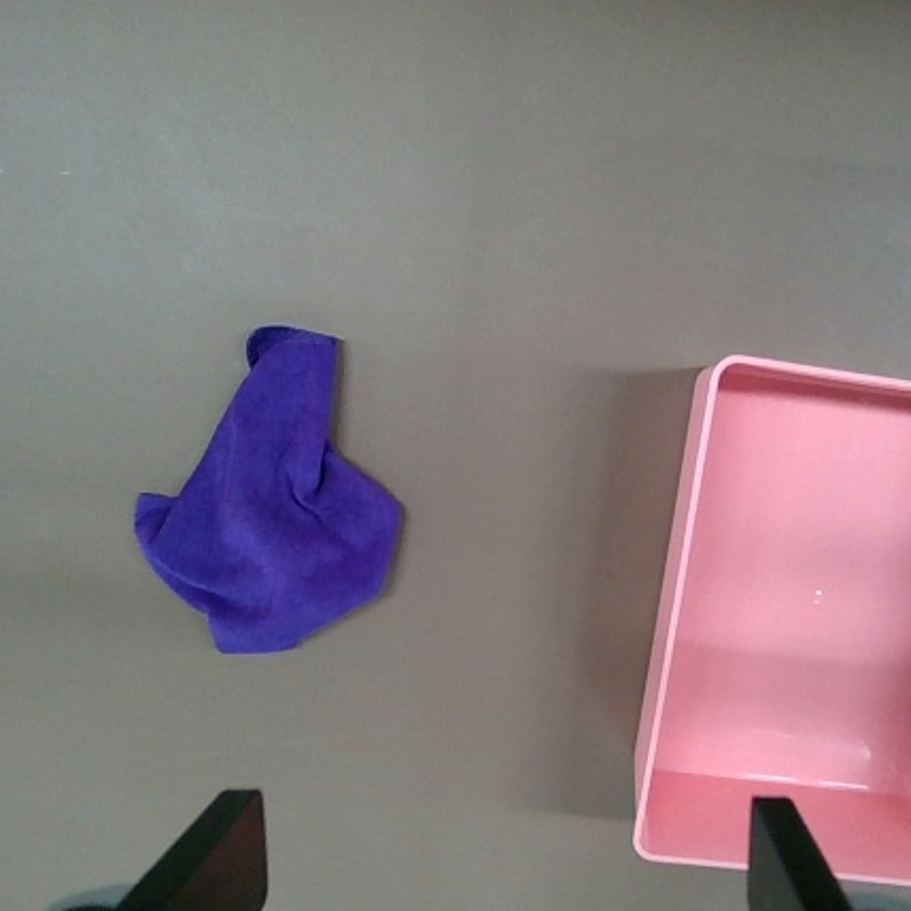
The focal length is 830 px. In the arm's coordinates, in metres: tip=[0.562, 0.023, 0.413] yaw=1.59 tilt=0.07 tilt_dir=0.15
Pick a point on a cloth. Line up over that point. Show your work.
Cloth: at (279, 540)
Where the gripper would land: (542, 488)
Error right in the image ≈ -0.178 m
Error up in the image ≈ -0.028 m
Image right, in the arm's axes = (cos(yaw), sin(yaw)) = (cos(1.59), sin(1.59)) = (-0.019, 1.000)
Image up, in the arm's axes = (-sin(yaw), cos(yaw)) = (-1.000, -0.019)
Move = error right · image right + error up · image up = -0.178 · (-0.019, 1.000) + (-0.028) · (-1.000, -0.019) = (0.031, -0.177) m
Goal = tip + move = (0.562, 0.023) + (0.031, -0.177) = (0.593, -0.154) m
Length of the move = √(0.031² + (-0.177)²) = 0.180 m
Lined up before the move (within 0.02 m)? 0.180 ≥ 0.02, so no
